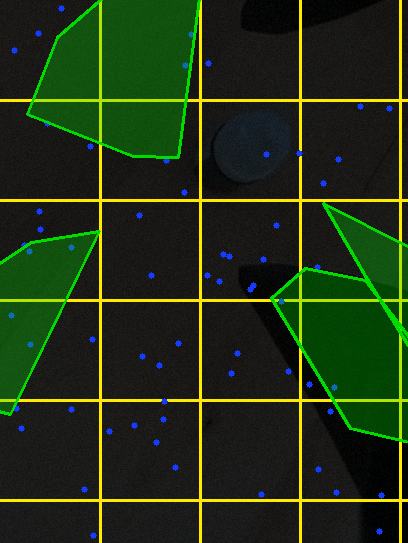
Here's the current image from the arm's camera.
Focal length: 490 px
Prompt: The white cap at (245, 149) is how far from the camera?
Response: 0.12 meters

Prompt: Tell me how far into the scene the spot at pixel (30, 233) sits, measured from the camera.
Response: 0.14 meters

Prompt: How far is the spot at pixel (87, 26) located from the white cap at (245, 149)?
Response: 0.07 meters

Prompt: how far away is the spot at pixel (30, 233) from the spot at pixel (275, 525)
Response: 0.12 meters

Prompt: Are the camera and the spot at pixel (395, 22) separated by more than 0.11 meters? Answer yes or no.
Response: Yes

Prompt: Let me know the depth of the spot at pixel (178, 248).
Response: 0.16 meters

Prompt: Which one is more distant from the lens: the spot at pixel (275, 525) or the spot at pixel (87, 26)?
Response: The spot at pixel (275, 525)

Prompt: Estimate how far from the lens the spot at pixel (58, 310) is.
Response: 0.15 meters

